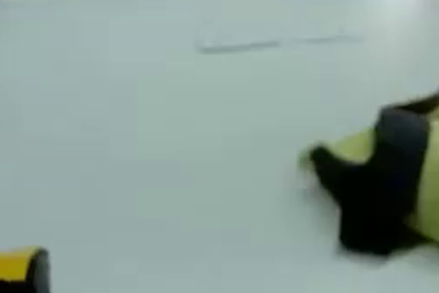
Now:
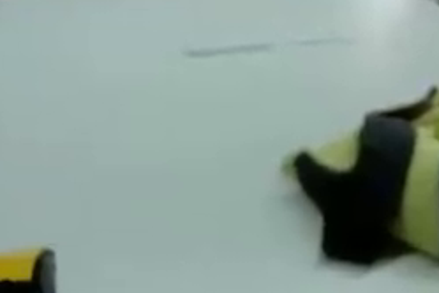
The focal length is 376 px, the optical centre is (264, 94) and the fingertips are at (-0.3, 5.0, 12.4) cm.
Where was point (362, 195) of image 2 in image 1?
[378, 187]
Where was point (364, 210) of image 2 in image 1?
[380, 203]
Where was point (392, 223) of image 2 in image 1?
[407, 215]
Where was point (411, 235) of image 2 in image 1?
[426, 227]
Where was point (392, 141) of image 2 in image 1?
[407, 134]
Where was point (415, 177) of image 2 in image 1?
[430, 170]
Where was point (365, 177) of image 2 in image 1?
[381, 170]
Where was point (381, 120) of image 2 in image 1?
[396, 114]
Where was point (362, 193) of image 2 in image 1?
[378, 185]
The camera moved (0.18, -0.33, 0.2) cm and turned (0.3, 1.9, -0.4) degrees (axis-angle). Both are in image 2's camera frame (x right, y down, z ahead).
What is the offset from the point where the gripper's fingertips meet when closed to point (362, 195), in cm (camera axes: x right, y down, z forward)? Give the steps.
Match in image 1: (378, 187)
Lens distortion: small
Without the rotation = (378, 187) rotated by (-0.3, -1.9, 0.4) degrees = (364, 189)
Parallax in y = 189 − 195 = -6 px, too small to triangulate
Depth ≈ 25.4 cm
Right of the camera ≈ 7.0 cm
Down from the camera ≈ 7.1 cm
From the fingertips = (right, down, depth) − fingertips = (7.0, 7.1, 25.4) − (-0.3, 5.0, 12.4) = (7.3, 2.1, 13.0) cm
Is that point where the fingertips would close? no
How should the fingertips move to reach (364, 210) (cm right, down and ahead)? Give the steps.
Match in image 1: (380, 203)
Lens distortion: too large to triangulate
Depth ≈ 25.1 cm
Right of the camera ≈ 7.1 cm
Down from the camera ≈ 8.2 cm
From the fingertips = (right, down, depth) − fingertips = (7.1, 8.2, 25.1) − (-0.3, 5.0, 12.4) = (7.4, 3.2, 12.7) cm
Is that point where the fingertips would close? no
